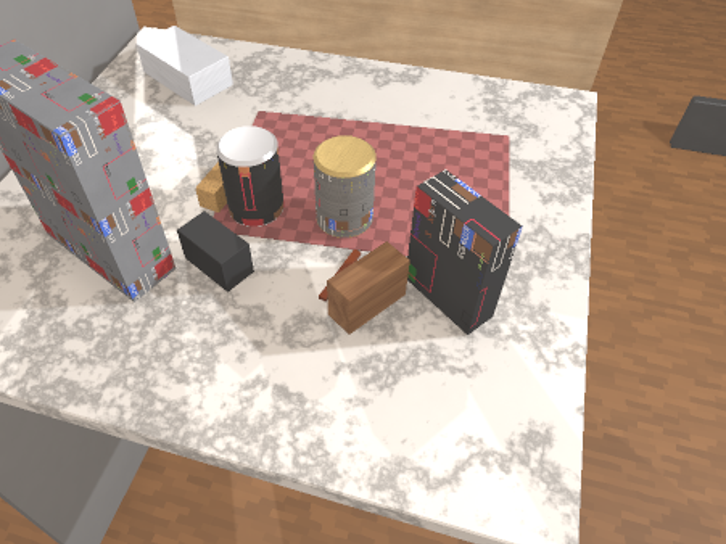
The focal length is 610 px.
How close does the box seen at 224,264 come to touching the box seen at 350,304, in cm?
11.2
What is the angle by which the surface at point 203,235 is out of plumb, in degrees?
89
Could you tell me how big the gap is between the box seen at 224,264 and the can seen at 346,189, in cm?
10.5
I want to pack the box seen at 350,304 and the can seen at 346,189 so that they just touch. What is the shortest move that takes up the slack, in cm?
6.9
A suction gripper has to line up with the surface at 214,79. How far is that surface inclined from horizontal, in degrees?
90
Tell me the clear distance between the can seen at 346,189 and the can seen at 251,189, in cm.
4.5
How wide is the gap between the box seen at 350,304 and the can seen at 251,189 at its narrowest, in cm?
15.8
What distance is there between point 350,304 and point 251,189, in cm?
20.2
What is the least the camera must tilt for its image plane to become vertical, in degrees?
51
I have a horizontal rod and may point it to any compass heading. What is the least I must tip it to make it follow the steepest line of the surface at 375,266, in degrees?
0
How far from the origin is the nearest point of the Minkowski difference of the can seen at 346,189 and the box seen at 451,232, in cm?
8.5
